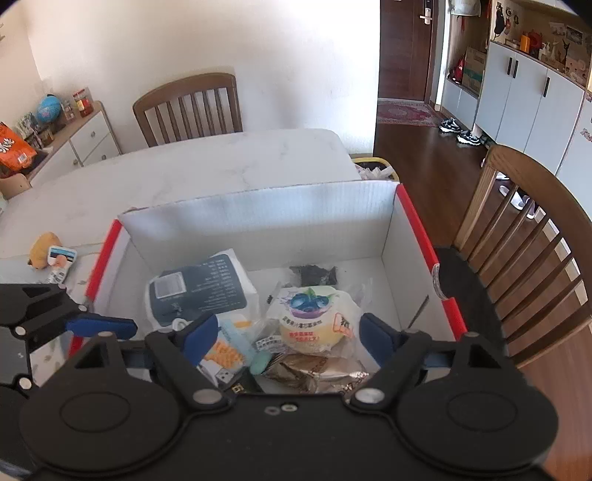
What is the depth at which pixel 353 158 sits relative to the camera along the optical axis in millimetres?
1311

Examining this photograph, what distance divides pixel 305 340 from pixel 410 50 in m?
3.018

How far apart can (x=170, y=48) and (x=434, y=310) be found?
125.3cm

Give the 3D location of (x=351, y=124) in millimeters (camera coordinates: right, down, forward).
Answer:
(284, -600, 1164)

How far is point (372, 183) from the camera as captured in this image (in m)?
0.232

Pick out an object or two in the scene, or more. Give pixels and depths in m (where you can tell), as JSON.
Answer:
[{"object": "blueberry cake packet", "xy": [315, 318], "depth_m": 0.203}, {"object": "white marble table", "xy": [222, 163], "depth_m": 0.473}, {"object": "small yellow toy", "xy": [43, 248]}]

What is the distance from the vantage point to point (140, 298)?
265 millimetres

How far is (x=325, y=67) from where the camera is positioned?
3.128 ft

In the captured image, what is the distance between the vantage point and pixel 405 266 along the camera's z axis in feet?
0.761

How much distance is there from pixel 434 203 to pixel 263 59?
1230mm

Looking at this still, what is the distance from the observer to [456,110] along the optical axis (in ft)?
6.642

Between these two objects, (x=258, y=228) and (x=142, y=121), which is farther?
(x=142, y=121)

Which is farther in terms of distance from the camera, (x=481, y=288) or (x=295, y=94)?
(x=295, y=94)

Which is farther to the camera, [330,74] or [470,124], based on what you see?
[470,124]

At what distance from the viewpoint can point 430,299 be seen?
0.182m

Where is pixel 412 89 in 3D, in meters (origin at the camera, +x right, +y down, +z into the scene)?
(1.302, -1.744, 2.351)

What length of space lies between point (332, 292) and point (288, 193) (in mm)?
93

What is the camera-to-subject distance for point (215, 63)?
0.917 metres
